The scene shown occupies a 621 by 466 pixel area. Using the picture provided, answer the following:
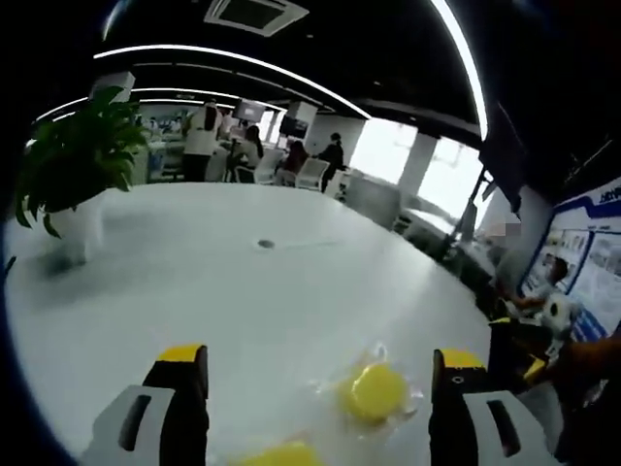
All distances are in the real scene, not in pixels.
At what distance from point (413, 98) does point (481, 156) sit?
3528mm

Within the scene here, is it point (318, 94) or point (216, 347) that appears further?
point (318, 94)

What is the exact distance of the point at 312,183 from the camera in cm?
305.0

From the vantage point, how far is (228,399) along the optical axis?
169 millimetres

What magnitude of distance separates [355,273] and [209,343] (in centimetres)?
37.6

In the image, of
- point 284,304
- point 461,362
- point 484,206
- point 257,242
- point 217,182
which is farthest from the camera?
point 484,206

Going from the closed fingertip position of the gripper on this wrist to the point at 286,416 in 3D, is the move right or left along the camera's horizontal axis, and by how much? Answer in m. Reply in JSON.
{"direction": "left", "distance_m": 0.036}

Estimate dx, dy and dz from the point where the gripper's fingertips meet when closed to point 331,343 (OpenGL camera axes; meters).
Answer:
(0.018, -0.087, -0.173)

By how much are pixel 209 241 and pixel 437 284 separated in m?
0.696

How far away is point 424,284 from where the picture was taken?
58.6cm

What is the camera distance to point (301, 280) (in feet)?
1.368

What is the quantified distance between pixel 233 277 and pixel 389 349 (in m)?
0.308

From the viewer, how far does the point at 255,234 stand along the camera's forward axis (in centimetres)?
52.1

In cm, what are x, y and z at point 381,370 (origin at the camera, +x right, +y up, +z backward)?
(7.7, -14.8, -22.4)

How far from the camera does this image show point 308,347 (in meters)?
0.277

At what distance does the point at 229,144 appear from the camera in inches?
104.12

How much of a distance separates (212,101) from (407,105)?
3698 millimetres

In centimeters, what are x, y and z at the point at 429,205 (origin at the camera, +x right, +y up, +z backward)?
(244.3, 110.3, -409.8)

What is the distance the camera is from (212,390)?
0.170 meters

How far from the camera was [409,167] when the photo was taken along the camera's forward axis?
4275mm

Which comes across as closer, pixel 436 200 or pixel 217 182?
pixel 217 182

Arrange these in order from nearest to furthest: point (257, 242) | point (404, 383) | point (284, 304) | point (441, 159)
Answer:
point (404, 383), point (284, 304), point (257, 242), point (441, 159)

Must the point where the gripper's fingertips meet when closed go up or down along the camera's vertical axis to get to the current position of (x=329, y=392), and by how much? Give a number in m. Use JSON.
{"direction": "down", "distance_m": 0.127}

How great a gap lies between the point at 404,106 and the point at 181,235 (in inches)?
183.95

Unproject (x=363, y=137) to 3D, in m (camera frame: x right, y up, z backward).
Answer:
(1.152, 3.192, -4.888)

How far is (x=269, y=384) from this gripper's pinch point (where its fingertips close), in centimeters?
14.7

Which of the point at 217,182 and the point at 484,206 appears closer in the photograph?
the point at 217,182
